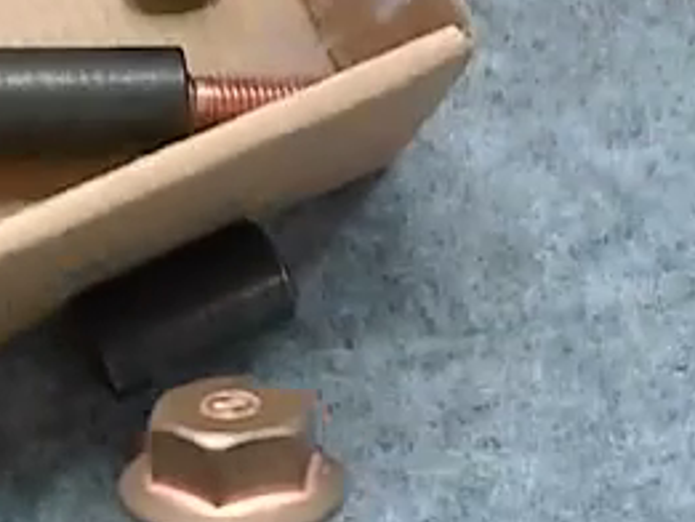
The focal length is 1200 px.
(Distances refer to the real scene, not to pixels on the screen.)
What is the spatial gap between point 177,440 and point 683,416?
133 mm

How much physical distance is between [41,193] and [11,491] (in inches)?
2.04

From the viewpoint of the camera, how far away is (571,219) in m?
0.228

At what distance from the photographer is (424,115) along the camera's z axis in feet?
0.644

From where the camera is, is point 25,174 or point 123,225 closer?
point 123,225

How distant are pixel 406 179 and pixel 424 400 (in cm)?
4.1

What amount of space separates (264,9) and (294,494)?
128mm

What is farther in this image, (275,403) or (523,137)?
(523,137)

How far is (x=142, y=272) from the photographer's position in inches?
7.69

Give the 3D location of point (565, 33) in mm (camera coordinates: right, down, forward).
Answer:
(41, -43, 237)

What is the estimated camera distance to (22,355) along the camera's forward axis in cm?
20.3

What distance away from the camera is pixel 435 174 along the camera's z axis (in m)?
0.226

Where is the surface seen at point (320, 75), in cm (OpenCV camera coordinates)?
(-0.5, -3.4, 22.4)

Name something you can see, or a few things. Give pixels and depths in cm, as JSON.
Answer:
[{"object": "copper-coloured hex-head bolt", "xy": [232, 478], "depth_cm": 11.6}]

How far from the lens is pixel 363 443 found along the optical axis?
211mm

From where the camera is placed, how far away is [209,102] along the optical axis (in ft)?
0.675

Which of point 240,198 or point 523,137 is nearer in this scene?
point 240,198

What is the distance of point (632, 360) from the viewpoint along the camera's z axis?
0.736 feet
